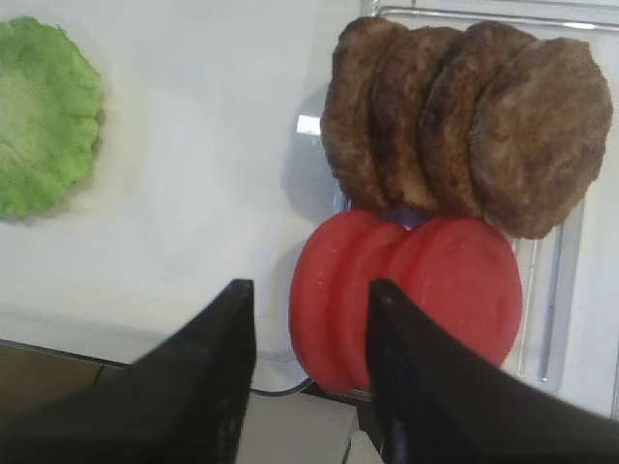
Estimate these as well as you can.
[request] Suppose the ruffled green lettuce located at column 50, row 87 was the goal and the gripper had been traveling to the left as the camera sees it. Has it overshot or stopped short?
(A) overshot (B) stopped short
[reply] (B) stopped short
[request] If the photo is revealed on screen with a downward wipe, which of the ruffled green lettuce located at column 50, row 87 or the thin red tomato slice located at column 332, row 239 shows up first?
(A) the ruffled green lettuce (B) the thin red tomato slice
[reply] (A) the ruffled green lettuce
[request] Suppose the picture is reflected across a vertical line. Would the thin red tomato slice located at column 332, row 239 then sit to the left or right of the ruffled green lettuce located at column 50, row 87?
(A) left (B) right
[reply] (A) left
